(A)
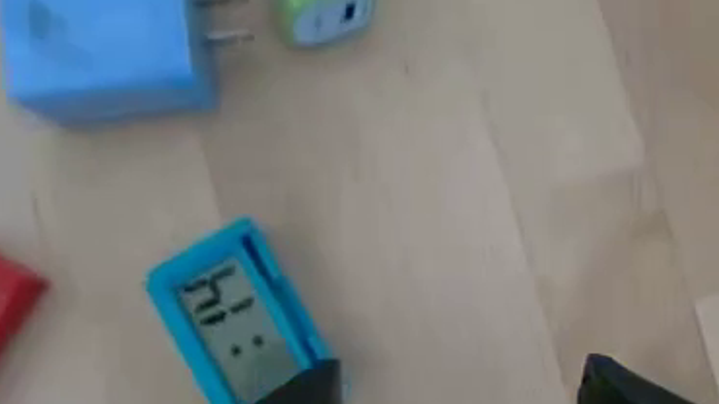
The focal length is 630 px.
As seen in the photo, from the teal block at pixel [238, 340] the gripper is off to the right.
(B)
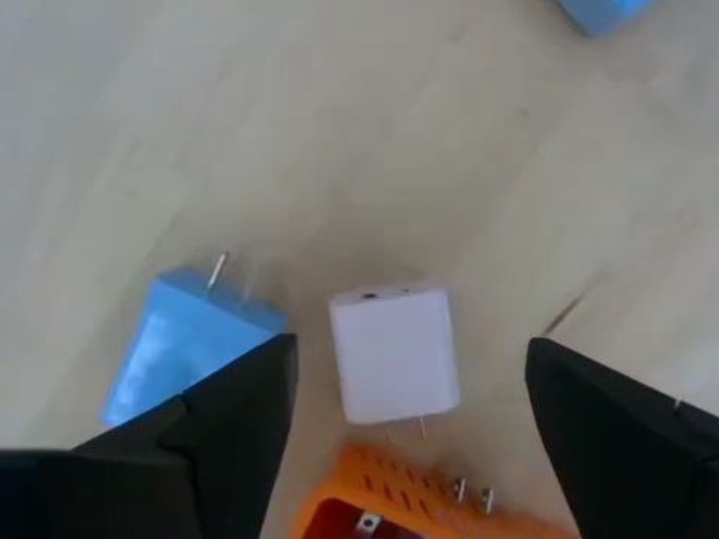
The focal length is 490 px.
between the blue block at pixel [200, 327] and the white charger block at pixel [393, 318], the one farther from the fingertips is the blue block.
